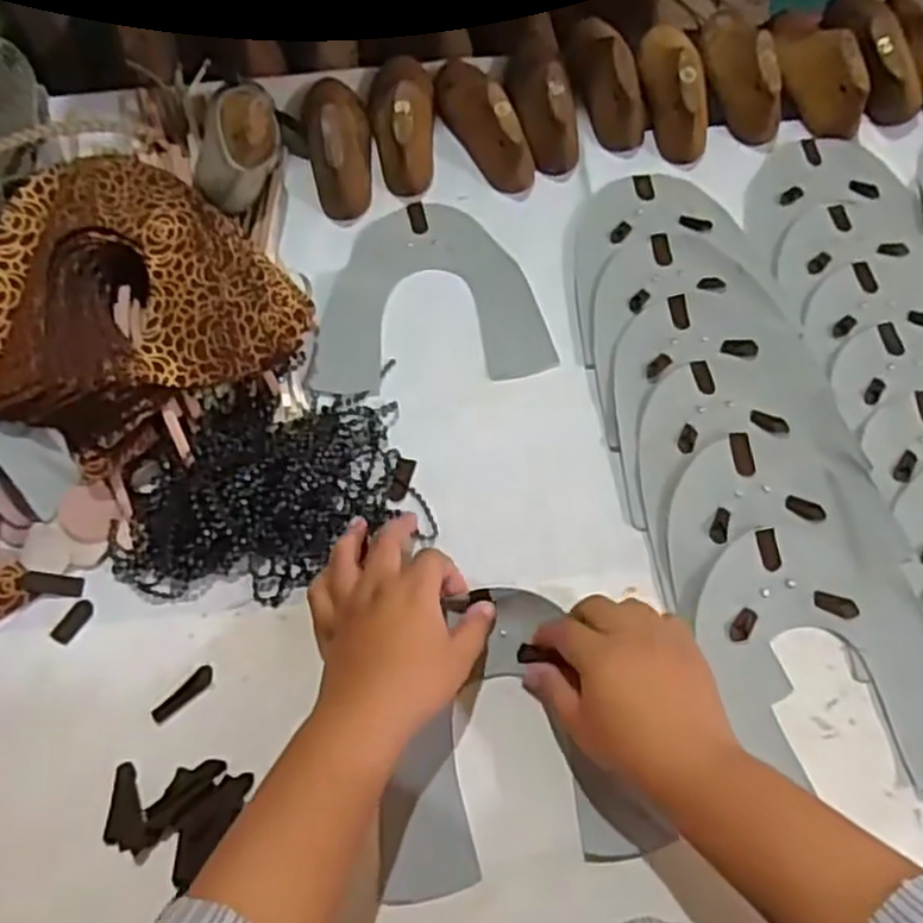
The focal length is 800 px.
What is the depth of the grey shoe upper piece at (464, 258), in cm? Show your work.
Edge pixels: (313, 360), (558, 360)
Physical size ≈ 17.9 cm
Size in the image = 558 - 313 = 245 px
Distance from the camera = focal length * physical size / size in the image = 800 * 17.9 / 245 = 58.4 cm
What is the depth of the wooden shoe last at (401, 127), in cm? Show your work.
Edge pixels: (401, 56), (401, 197)
Physical size ≈ 11.1 cm
Size in the image = 197 - 56 = 141 px
Distance from the camera = focal length * physical size / size in the image = 800 * 11.1 / 141 = 63.0 cm
